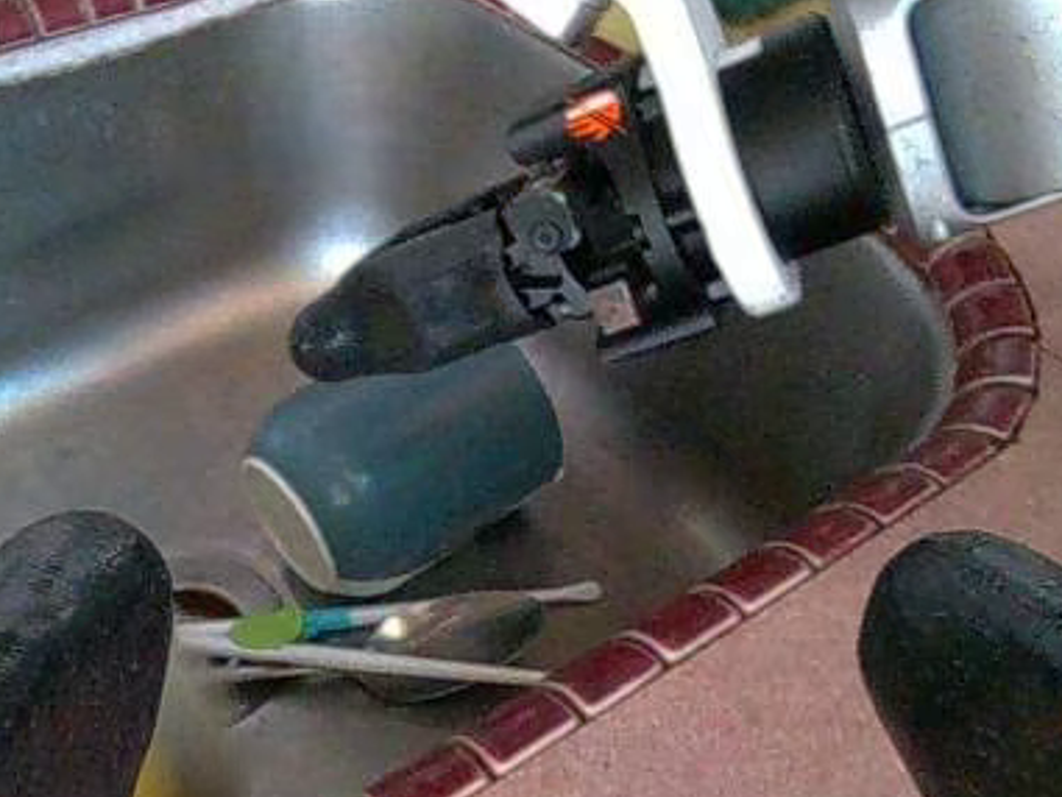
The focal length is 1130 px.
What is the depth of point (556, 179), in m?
0.232
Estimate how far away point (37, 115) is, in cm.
39.4
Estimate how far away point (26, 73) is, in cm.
37.4
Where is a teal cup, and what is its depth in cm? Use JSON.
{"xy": [405, 466], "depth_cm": 36.9}
